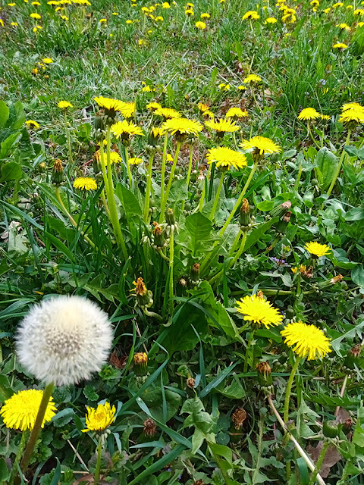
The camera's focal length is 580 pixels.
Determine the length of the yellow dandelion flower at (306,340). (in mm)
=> 35 millimetres.
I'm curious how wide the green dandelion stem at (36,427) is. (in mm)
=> 4 millimetres.
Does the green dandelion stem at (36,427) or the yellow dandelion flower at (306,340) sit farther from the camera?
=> The yellow dandelion flower.
